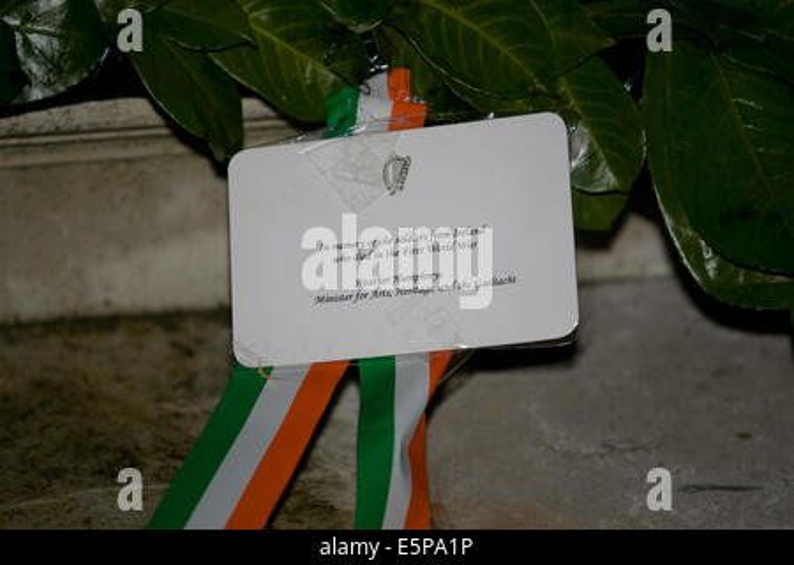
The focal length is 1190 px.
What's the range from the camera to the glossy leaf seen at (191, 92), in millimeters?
517

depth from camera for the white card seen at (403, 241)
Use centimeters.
49.6

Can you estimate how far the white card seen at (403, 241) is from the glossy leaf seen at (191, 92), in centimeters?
11.4

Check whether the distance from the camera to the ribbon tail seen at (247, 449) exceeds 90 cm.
no

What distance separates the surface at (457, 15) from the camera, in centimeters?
50.3

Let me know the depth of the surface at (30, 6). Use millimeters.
500

